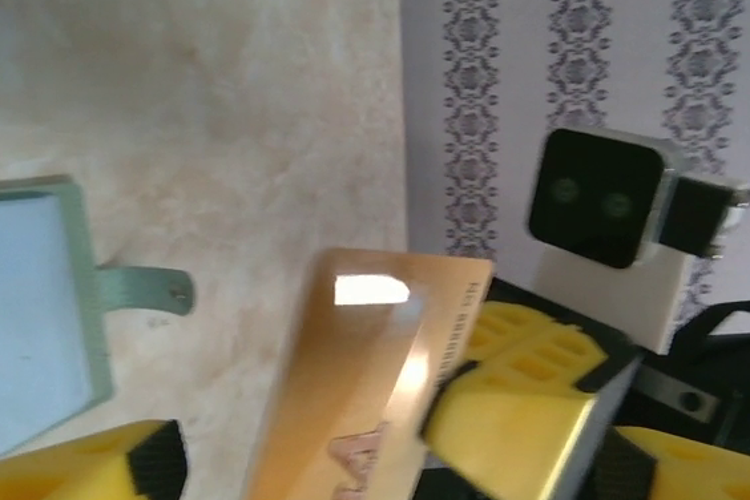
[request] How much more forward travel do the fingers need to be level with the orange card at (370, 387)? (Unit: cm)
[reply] 0.6 cm
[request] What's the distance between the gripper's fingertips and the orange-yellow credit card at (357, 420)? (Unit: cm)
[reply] 0.8 cm
